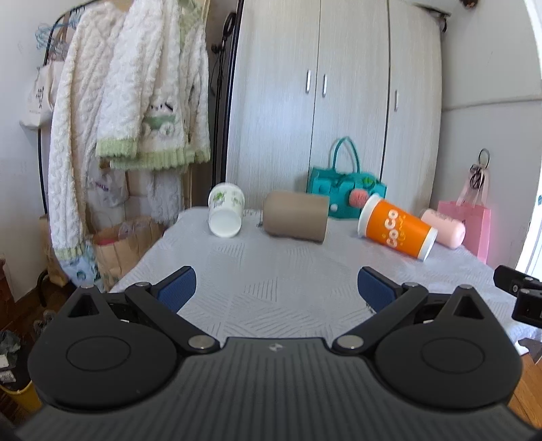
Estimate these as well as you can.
Operator: depth of the spot at pixel x=412, y=33
[inches]
Robot: 35.0 in
Operator: dist the brown cylinder cup at x=295, y=221 to the spot at pixel x=454, y=284? [inches]
Robot: 10.6 in
Operator: Could you tell me how far apart the table at x=271, y=271 and the spot at pixel x=70, y=227 really are? [inches]
Robot: 28.1 in
Operator: I need to know which is nearer the camera, the table at x=271, y=271 or the pink bottle at x=444, y=228.
Robot: the table
Operator: What's the z-distance of the spot at pixel x=60, y=169 from the camera? [inches]
Robot: 21.8 in
Operator: How far off is the spot at pixel x=60, y=169 from the pink bottle at x=444, y=228? [inches]
Robot: 40.1 in
Operator: What is the distance between the spot at pixel x=174, y=64 and the spot at pixel x=412, y=33, measured point to point? [inches]
Robot: 43.9 in
